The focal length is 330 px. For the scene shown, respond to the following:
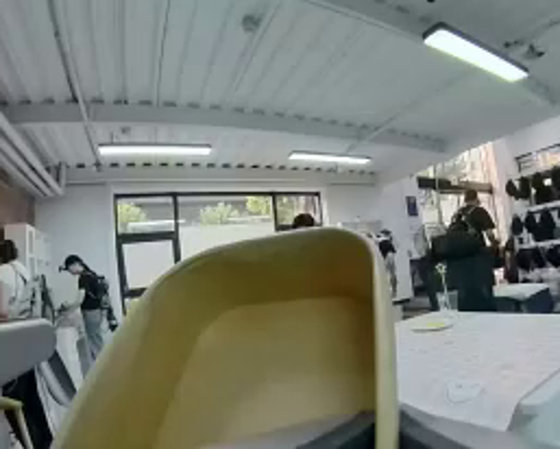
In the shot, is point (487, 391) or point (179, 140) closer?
point (487, 391)

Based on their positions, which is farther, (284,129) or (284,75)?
(284,129)

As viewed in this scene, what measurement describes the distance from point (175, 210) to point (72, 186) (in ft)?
5.60

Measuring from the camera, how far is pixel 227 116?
3920 millimetres

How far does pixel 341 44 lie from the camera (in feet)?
9.05

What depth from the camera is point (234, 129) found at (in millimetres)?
3973

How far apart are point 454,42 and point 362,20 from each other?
694mm

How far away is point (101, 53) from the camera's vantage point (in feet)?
8.78

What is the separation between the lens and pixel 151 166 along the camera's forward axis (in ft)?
18.32

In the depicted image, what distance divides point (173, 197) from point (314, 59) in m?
3.69

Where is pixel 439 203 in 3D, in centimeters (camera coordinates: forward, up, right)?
(533.1, 39.9, 276.9)

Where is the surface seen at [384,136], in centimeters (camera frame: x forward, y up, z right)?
(467.4, 134.5, 150.8)

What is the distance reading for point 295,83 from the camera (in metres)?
3.42

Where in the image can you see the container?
(249, 382)

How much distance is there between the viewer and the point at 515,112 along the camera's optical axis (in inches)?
148.72

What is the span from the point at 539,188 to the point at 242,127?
3.59 m

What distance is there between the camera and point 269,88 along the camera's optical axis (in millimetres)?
3482

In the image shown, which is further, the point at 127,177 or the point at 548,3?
the point at 127,177
